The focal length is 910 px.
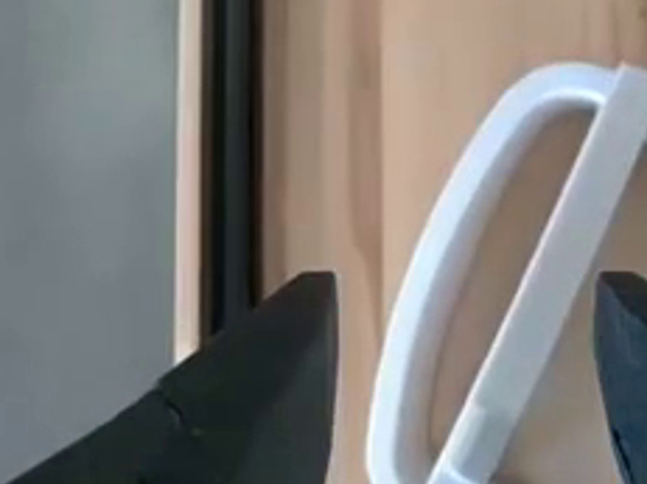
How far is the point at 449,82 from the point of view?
1.195 feet

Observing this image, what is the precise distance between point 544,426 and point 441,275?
0.234 ft

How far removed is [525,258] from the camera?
352 mm

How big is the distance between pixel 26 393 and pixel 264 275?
1.177 m

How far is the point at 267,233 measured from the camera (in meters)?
0.398

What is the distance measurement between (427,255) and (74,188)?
118.6 centimetres

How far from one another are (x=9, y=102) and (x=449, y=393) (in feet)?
4.227

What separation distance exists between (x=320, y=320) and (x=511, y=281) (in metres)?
0.271

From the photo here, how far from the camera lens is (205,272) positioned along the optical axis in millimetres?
391

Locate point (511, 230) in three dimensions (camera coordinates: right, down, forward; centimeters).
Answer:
(7.4, -0.5, 35.4)

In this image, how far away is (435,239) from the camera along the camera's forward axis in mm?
333

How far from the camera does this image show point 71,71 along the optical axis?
144.4cm

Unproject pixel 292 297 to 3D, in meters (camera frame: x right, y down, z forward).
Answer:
(-0.003, 0.006, 0.098)

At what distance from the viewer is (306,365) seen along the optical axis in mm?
80

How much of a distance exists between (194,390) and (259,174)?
0.327m

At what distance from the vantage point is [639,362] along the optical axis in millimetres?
89

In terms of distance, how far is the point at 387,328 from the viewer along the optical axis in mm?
373

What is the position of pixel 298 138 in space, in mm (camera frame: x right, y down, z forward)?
(-10, -45, 392)
